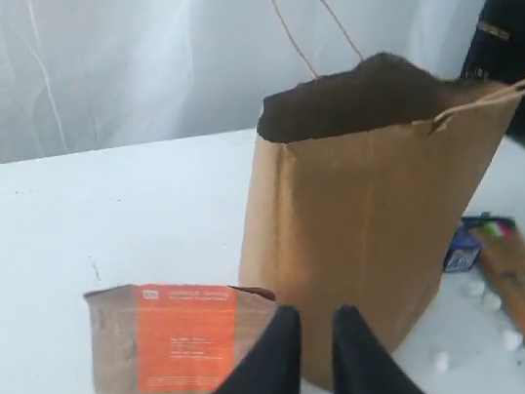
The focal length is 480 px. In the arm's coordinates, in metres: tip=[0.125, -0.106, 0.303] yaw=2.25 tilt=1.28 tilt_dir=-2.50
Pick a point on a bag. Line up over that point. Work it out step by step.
Bag: pixel (374, 153)
Spot straight below the gripper: below the image
Error right in the image ≈ 0.052 m
Error up in the image ≈ 0.215 m
Image right, in the arm's axes = (cos(yaw), sin(yaw)) = (cos(2.25), sin(2.25)) = (-0.628, 0.778)
Image up, in the arm's axes = (-sin(yaw), cos(yaw)) = (-0.778, -0.628)
Move = error right × image right + error up × image up = 0.052 × (-0.628, 0.778) + 0.215 × (-0.778, -0.628) = (-0.200, -0.095) m
Target = tip + move = (0.125, -0.106) + (-0.200, -0.095) = (-0.075, -0.201) m
Length of the move = √((-0.200)² + (-0.095)²) = 0.221 m
Lined up to begin with (within 0.02 m)? 0.221 ≥ 0.02, so no
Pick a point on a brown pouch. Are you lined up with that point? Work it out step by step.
Brown pouch: pixel (170, 341)
Spot straight below the gripper: below the image
Error right in the image ≈ -0.072 m
Error up in the image ≈ 0.132 m
Image right, in the arm's axes = (cos(yaw), sin(yaw)) = (cos(2.25), sin(2.25)) = (-0.628, 0.778)
Image up, in the arm's axes = (-sin(yaw), cos(yaw)) = (-0.778, -0.628)
Move = error right × image right + error up × image up = -0.072 × (-0.628, 0.778) + 0.132 × (-0.778, -0.628) = (-0.057, -0.139) m
Target = tip + move = (0.125, -0.106) + (-0.057, -0.139) = (0.068, -0.245) m
Length of the move = √((-0.057)² + (-0.139)²) = 0.150 m
Lined up (within 0.02 m)? 0.150 ≥ 0.02, so no
